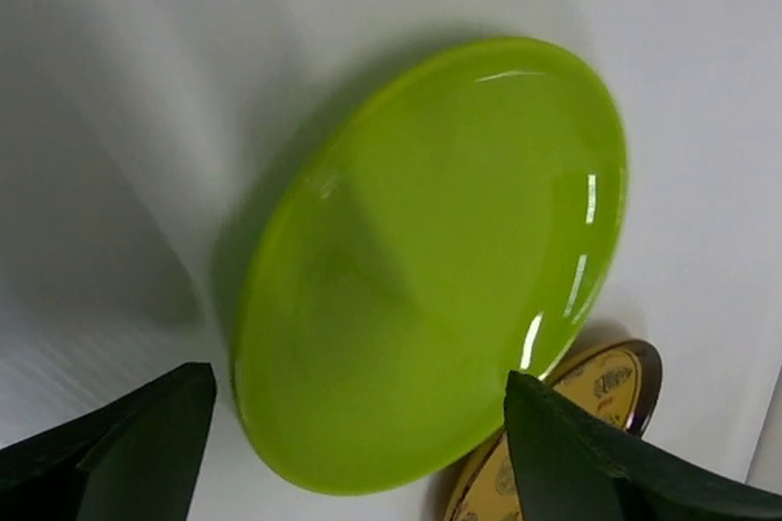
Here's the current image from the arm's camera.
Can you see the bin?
no

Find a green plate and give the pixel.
(424, 262)

